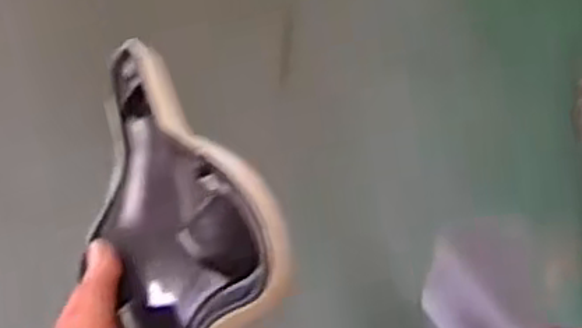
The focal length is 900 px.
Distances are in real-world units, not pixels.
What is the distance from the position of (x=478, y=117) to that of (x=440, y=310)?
112.4 centimetres

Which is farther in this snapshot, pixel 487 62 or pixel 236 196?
pixel 487 62

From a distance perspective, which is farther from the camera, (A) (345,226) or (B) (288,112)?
(B) (288,112)

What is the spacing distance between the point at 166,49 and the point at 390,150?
0.516 m

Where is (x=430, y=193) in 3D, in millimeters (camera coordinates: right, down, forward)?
(264, 55, 1697)

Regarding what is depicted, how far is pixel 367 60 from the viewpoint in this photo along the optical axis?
1873 mm

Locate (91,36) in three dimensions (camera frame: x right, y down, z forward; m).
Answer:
(-0.420, -0.267, 1.913)

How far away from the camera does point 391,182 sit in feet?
5.903

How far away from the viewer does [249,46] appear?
6.293ft

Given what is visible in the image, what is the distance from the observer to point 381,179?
1806 mm

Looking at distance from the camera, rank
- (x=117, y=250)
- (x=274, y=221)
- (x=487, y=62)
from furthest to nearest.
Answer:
(x=487, y=62), (x=117, y=250), (x=274, y=221)

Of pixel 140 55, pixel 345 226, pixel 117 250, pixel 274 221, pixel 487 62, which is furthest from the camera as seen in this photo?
pixel 487 62

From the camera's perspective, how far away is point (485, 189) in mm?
1635

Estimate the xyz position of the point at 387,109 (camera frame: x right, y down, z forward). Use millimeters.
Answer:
(198, -111, 1849)

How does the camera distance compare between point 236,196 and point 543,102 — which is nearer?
point 236,196

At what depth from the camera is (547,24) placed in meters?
1.720

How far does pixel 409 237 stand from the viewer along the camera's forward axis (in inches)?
63.96

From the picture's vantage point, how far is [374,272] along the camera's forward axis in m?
1.579

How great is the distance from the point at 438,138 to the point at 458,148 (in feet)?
0.208

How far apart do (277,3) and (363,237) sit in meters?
0.583

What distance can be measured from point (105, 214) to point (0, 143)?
44.39 inches

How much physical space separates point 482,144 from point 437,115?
0.430 feet

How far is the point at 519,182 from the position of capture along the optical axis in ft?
5.251
